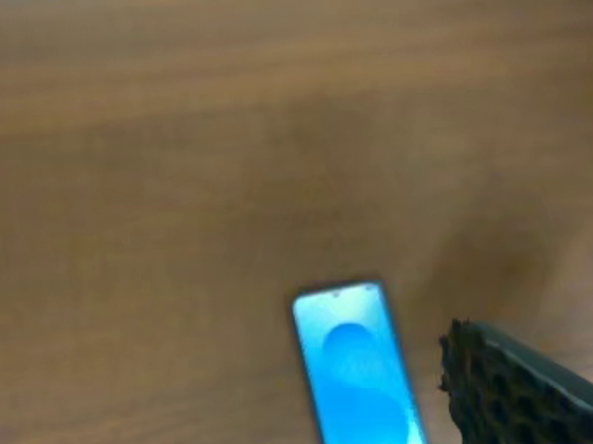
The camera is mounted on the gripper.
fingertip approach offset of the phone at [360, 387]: 226 millimeters
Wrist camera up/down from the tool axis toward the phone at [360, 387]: Down
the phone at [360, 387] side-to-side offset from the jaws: 110 millimeters to the right
